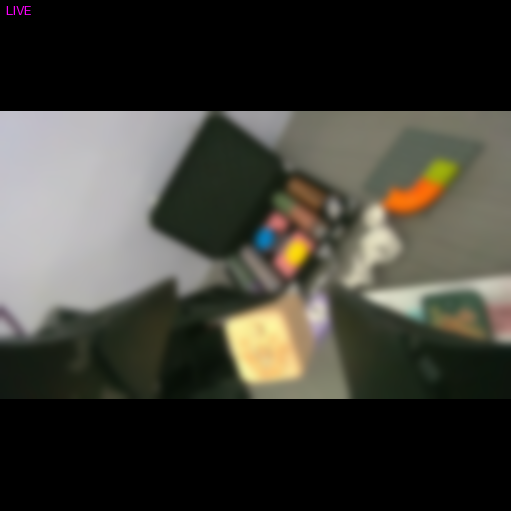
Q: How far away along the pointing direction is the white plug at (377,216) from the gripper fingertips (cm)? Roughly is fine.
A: 23
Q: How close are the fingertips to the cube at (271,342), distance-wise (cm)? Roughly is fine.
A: 7
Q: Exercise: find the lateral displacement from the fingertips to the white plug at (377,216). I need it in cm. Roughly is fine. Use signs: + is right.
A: 20
